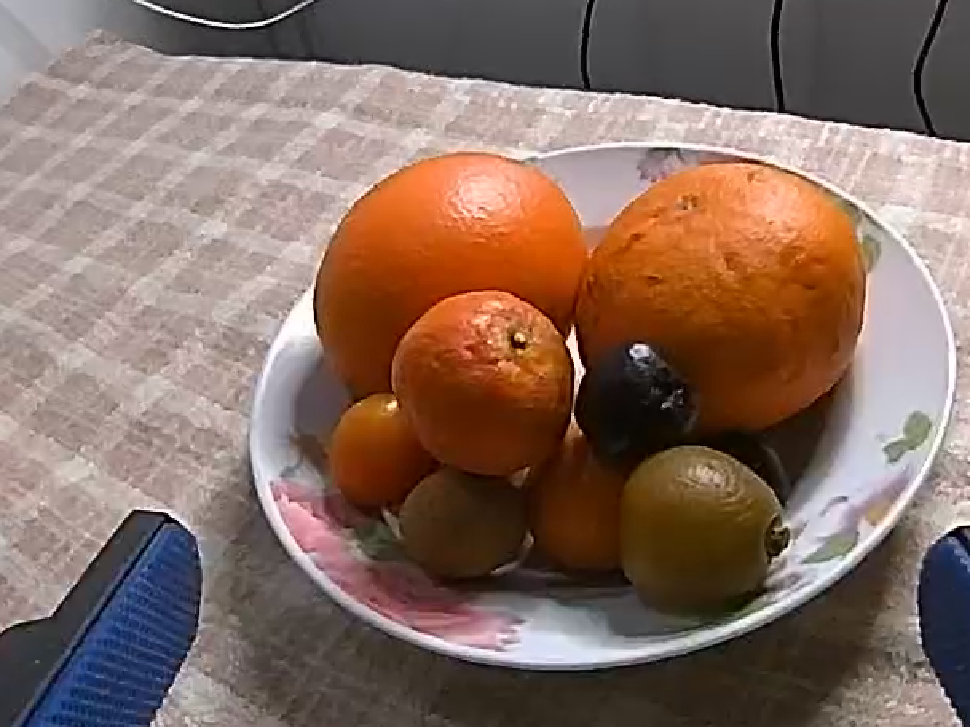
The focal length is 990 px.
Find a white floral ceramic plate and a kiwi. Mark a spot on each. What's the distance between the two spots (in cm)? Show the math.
White floral ceramic plate: at (860, 453), depth ~ 21.6 cm
Kiwi: at (701, 525), depth ~ 18.2 cm
Difference across the image ~ 4.3 cm
Depth difference = 21.6 - 18.2 = 3.4 cm
Straight-line distance = sqrt(difference across the image**2 + depth difference**2) = sqrt(4.3**2 + 3.4**2) = 5.5 cm
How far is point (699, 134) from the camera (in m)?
0.373
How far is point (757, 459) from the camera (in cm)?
21.6
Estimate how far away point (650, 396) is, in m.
0.196
